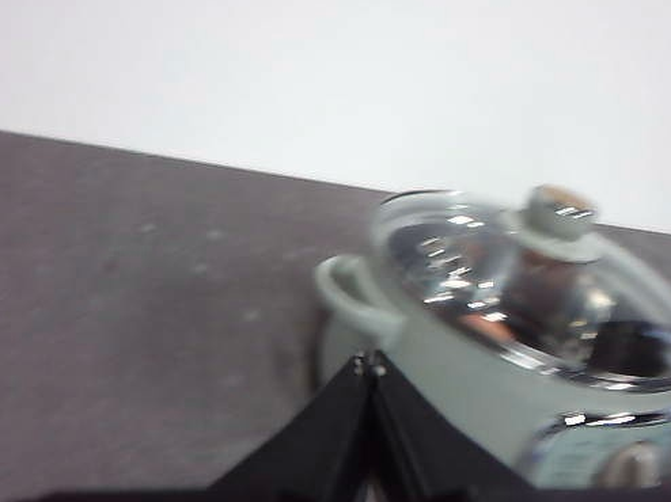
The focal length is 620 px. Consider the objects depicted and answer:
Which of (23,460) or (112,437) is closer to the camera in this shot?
(23,460)

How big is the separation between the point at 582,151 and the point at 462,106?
0.761 feet

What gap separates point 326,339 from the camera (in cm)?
44.4

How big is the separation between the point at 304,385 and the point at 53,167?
1.336 ft

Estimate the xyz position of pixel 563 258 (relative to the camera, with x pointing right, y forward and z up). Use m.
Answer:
(0.143, 0.382, -0.005)

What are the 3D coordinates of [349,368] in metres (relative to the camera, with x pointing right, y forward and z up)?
(0.003, 0.120, -0.023)

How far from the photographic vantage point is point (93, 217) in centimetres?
61.8

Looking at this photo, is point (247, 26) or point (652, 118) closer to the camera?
point (247, 26)

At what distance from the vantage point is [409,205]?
46.8cm

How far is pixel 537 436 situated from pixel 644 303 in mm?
192

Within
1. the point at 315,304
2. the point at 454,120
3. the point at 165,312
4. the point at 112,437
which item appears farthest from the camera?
the point at 454,120

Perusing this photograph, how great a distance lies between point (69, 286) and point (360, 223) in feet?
1.193

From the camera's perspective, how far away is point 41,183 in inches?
25.75

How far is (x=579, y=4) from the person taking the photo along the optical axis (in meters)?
0.835

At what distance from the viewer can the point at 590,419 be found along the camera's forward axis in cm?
32.7

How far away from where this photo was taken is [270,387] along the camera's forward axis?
462 mm

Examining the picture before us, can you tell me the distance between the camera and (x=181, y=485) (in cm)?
36.8

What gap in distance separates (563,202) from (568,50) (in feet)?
1.881

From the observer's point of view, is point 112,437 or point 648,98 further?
point 648,98

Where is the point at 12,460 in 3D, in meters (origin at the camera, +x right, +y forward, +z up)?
(-0.178, 0.354, -0.116)

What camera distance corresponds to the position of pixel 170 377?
1.458ft

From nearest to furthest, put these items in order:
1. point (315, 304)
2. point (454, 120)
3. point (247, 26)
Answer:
point (315, 304), point (247, 26), point (454, 120)

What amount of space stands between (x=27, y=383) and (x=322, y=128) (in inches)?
21.16
